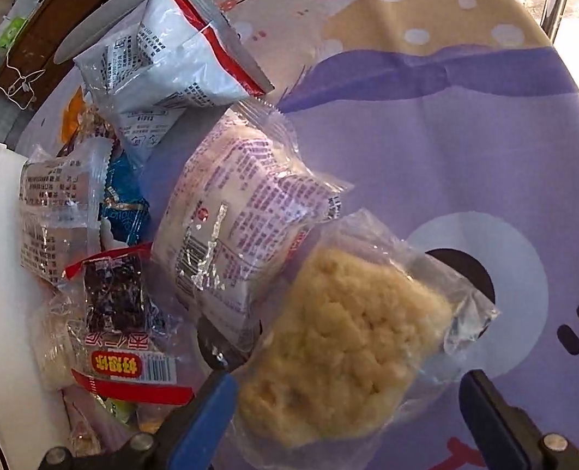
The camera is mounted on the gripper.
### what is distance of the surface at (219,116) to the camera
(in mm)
187 millimeters

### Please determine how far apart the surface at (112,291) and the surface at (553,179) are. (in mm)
219 millimeters

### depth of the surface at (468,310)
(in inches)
3.8 inches

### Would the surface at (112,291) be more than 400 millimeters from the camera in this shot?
nope

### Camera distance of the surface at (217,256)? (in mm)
122 millimeters

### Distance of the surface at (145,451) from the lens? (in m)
0.065 meters

